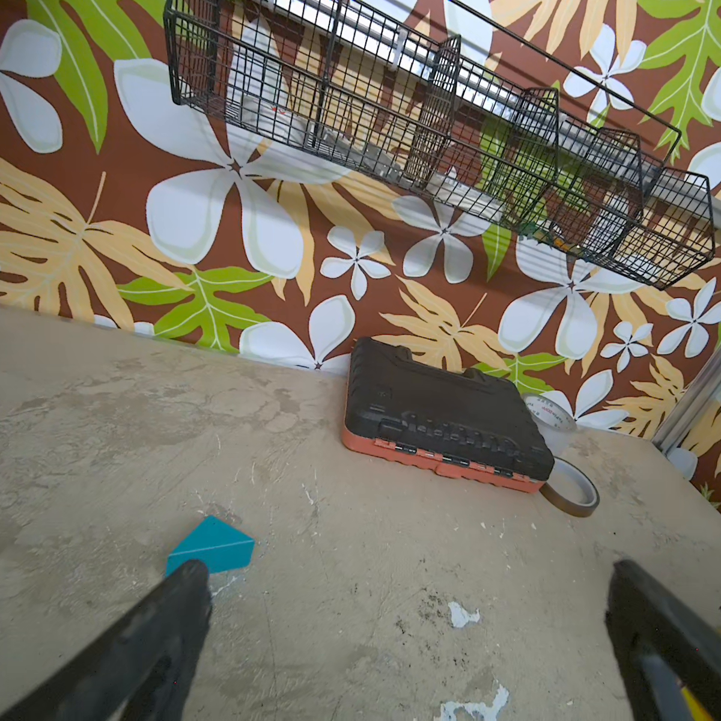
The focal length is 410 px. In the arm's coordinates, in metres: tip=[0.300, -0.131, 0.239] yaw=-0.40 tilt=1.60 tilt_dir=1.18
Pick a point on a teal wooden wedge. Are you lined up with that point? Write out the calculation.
Teal wooden wedge: pixel (212, 547)
Spot straight below the gripper: below the picture
Error right in the picture ≈ -0.077 m
Error up in the picture ≈ 0.151 m
Picture right, in the arm's axes = (cos(yaw), sin(yaw)) = (cos(-0.40), sin(-0.40)) = (0.921, -0.389)
Picture up, in the arm's axes = (-sin(yaw), cos(yaw)) = (0.389, 0.921)
Move = error right · picture right + error up · picture up = -0.077 · (0.921, -0.389) + 0.151 · (0.389, 0.921) = (-0.012, 0.169) m
Target = tip + move = (0.300, -0.131) + (-0.012, 0.169) = (0.288, 0.038) m
Distance to move = √((-0.012)² + 0.169²) = 0.169 m
Lined up (within 0.02 m)? 0.169 ≥ 0.02, so no
